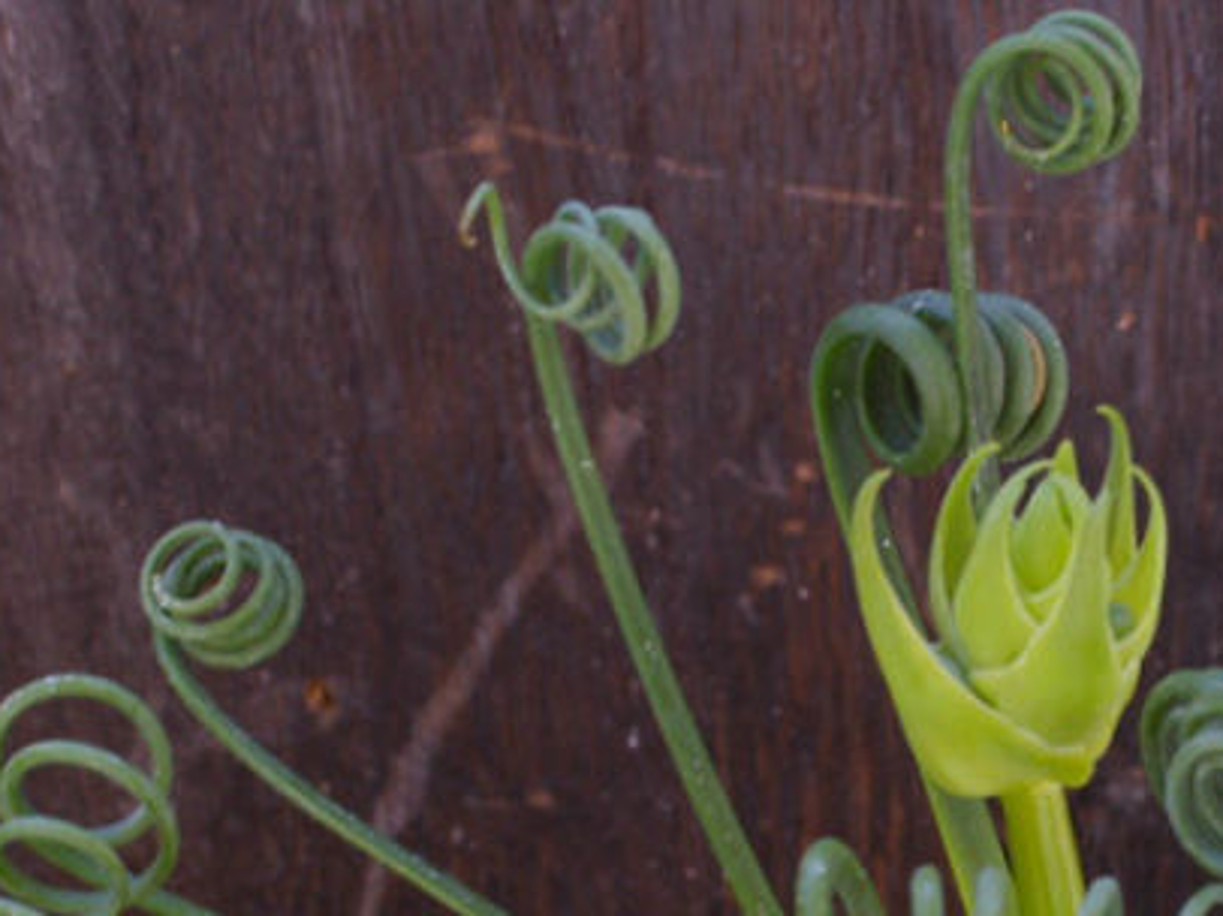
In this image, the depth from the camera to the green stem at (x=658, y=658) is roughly 35.7 centimetres.
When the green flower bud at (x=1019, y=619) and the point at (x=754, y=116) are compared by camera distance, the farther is the point at (x=754, y=116).
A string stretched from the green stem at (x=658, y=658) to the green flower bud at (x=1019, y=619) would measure 4.5 centimetres.
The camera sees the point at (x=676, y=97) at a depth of 44.2 centimetres.
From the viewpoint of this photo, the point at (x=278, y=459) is 46.9 centimetres away.
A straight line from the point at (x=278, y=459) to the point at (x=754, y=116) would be 8.1 centimetres long.
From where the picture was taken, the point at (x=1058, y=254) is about 44.8 centimetres away.
